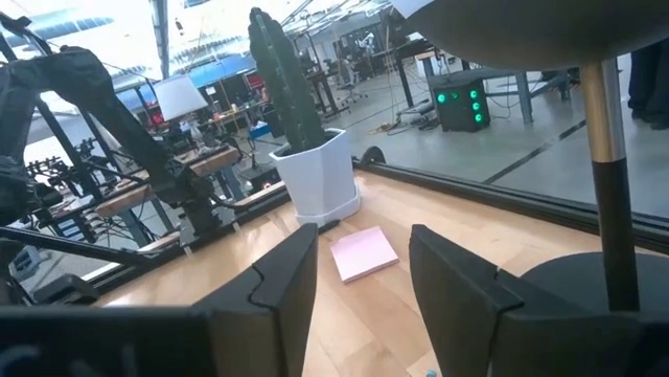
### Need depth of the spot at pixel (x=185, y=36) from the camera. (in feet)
13.5

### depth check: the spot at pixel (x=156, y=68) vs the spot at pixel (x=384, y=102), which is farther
spot at pixel (x=384, y=102)

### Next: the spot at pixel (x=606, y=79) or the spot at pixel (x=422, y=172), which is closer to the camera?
spot at pixel (x=606, y=79)

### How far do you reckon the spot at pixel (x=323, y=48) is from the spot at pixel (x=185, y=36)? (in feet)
5.6

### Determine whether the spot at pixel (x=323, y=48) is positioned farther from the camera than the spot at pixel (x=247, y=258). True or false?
True

